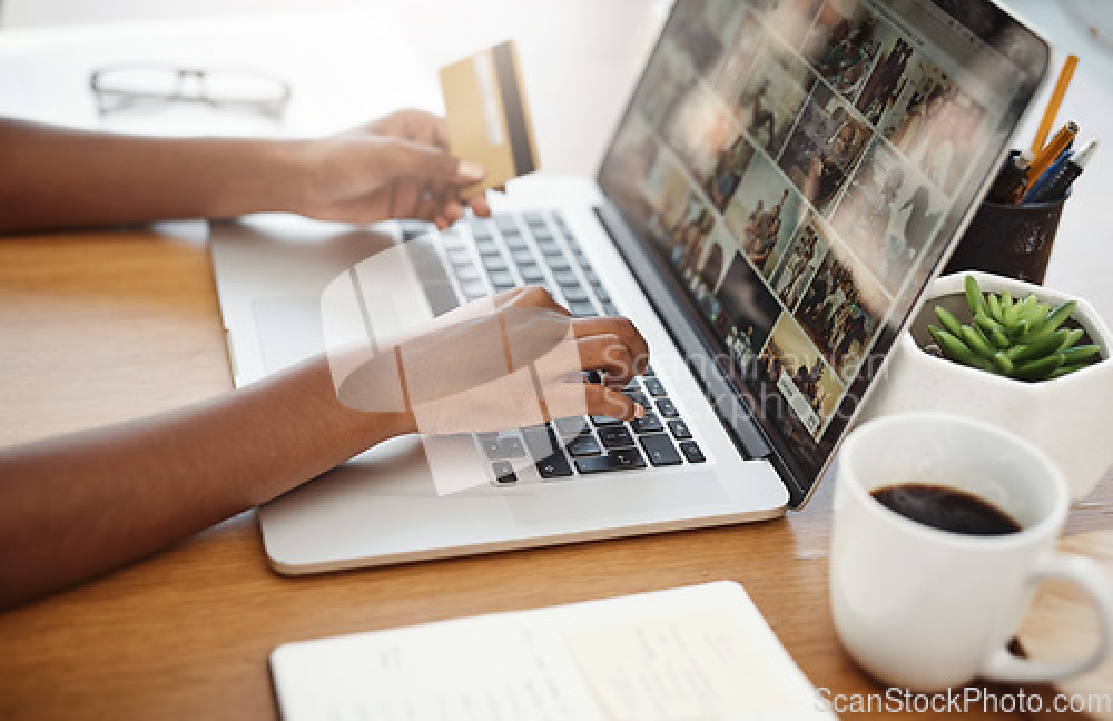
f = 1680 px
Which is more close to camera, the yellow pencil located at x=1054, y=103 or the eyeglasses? The yellow pencil.
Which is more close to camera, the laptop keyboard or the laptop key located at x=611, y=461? The laptop key.
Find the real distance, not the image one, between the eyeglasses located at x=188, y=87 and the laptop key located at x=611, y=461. Approx. 51.6 cm.
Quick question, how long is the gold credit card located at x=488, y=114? Approx. 8.6 cm.
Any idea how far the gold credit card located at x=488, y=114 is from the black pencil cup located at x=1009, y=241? Approx. 34.5 cm.
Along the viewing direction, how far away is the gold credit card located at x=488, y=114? Approx. 109.1 cm.
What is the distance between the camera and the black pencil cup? Approx. 95.4 cm.
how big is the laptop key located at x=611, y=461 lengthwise Approx. 3.7 cm.
